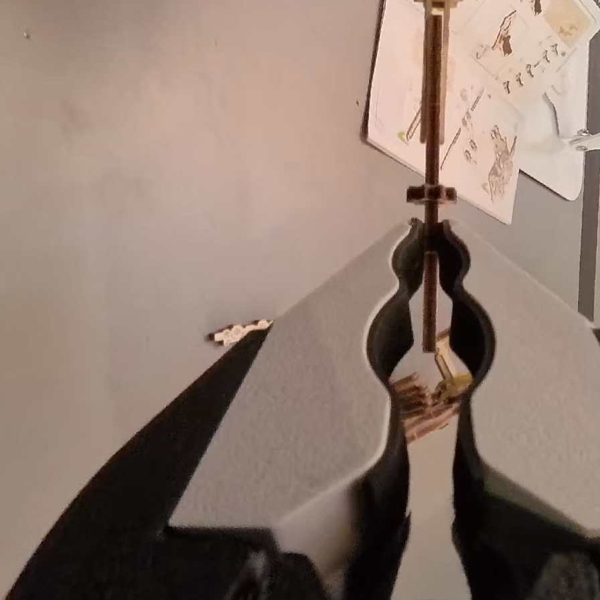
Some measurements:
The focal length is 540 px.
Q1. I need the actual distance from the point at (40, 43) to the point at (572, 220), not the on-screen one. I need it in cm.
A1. About 43.9 cm

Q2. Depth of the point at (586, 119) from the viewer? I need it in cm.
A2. About 48.6 cm

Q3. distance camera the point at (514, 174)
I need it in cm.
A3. About 37.9 cm

